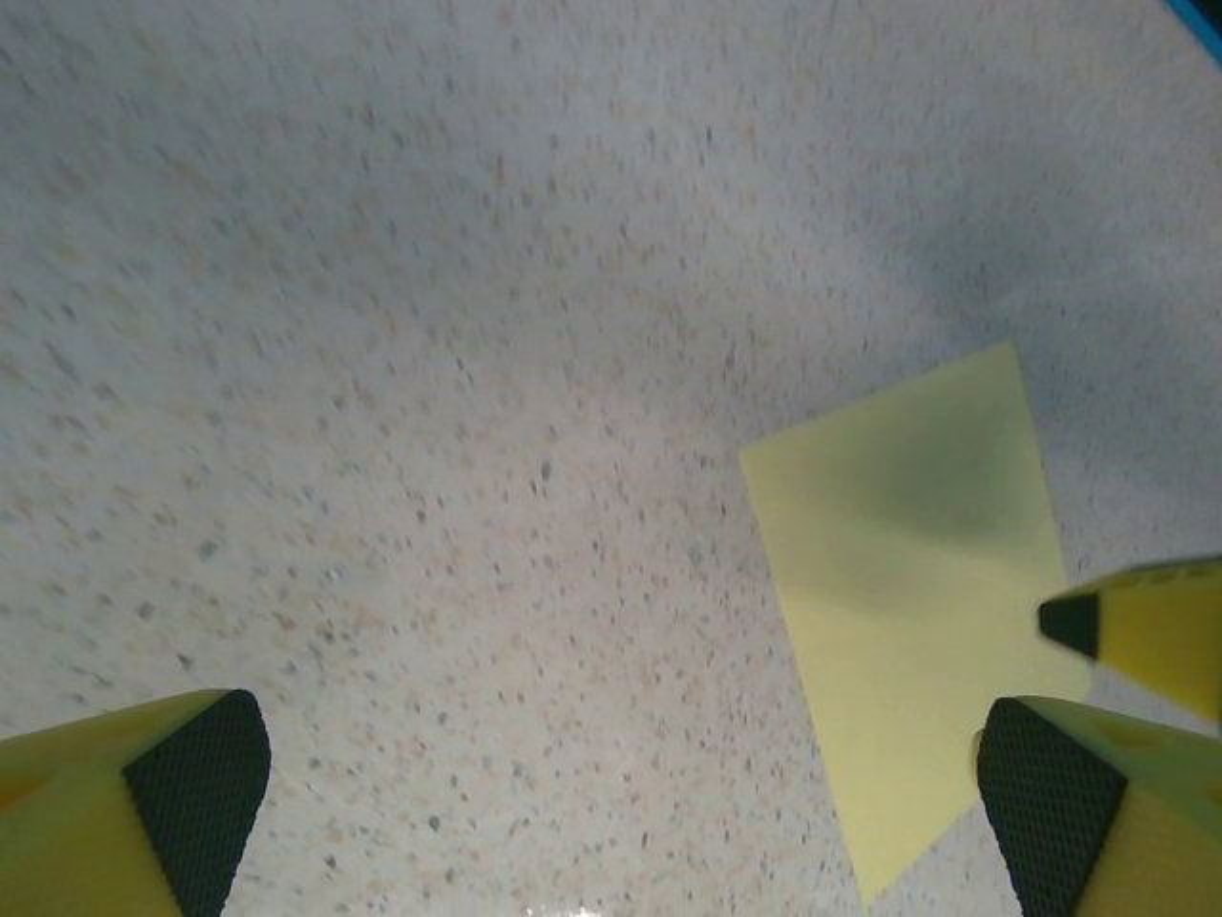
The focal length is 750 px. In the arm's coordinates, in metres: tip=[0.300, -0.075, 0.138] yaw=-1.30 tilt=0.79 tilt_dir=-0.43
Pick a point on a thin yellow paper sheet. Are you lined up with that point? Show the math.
Thin yellow paper sheet: at (902, 505)
Spot straight below the gripper: (367, 624)
Gap right in the picture ≈ 0.222 m
Gap up in the picture ≈ 0.037 m
Picture right, in the arm's axes = (cos(yaw), sin(yaw)) = (cos(-1.30), sin(-1.30)) = (0.267, -0.964)
Picture up, in the arm's axes = (-sin(yaw), cos(yaw)) = (0.964, 0.267)
Move = gap right × picture right + gap up × picture up = 0.222 × (0.267, -0.964) + 0.037 × (0.964, 0.267) = (0.095, -0.204) m
New position = tip + move = (0.300, -0.075) + (0.095, -0.204) = (0.395, -0.279) m
Distance to move = √(0.095² + (-0.204)²) = 0.225 m
Lined up (within 0.02 m)? 0.225 ≥ 0.02, so no
